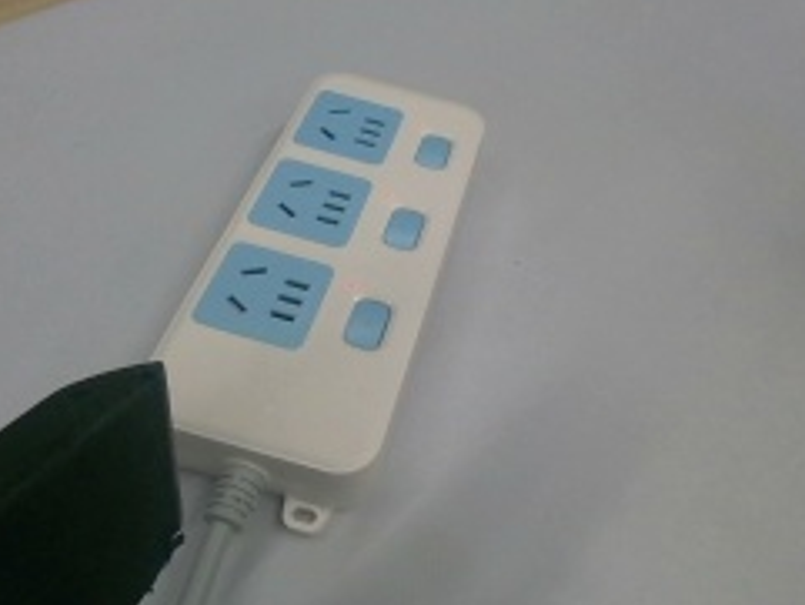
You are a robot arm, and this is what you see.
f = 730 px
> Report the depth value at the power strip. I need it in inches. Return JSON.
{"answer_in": 8.5}
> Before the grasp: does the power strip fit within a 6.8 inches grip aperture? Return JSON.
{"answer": true}
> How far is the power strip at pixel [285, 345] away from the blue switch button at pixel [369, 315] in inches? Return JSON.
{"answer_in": 1.1}
